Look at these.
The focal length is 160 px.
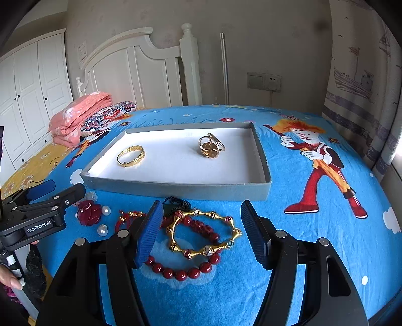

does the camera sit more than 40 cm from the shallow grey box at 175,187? Nope.
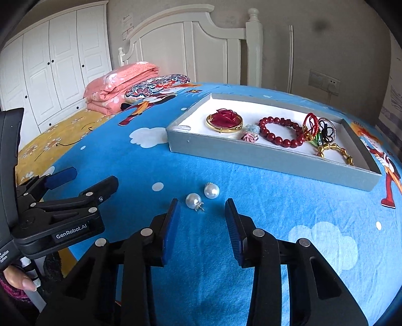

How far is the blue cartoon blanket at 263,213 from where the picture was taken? 12.3 cm.
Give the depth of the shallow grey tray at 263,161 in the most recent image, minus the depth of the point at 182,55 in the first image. -51.6 cm.
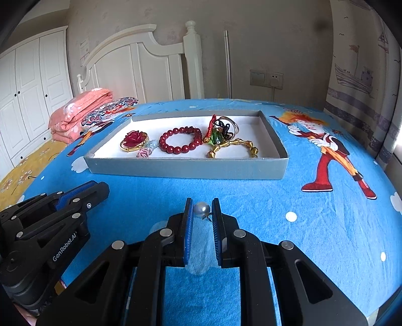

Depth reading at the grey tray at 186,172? 18.2 cm.
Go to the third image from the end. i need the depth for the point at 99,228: 15.3 cm.
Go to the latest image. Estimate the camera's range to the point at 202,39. 65.2 cm.
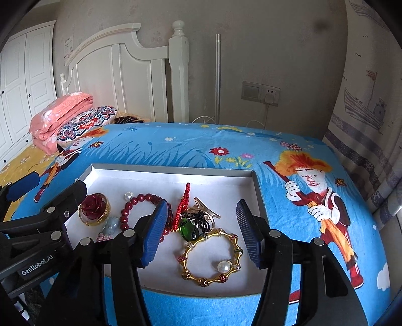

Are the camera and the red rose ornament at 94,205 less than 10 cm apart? Nope.
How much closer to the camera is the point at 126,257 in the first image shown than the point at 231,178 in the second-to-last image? 12.3 cm.
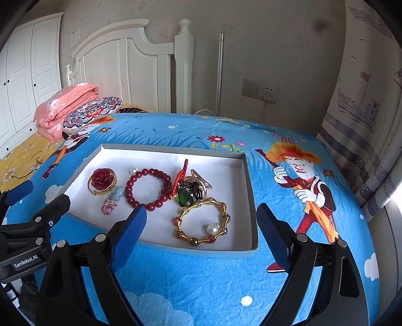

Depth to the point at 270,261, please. 14.8 cm.
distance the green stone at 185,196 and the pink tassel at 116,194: 10.4 cm.
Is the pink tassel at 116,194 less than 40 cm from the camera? Yep.
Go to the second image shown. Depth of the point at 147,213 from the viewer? 13.2 cm.
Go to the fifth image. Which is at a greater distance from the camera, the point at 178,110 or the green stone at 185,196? The point at 178,110.
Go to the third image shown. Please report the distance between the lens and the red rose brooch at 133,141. 25.3 cm.
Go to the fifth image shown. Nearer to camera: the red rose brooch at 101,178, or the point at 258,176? The red rose brooch at 101,178.
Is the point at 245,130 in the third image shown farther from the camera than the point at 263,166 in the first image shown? Yep.
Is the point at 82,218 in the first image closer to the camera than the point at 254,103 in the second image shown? Yep.
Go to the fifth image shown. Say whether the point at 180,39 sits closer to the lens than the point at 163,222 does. Nope.
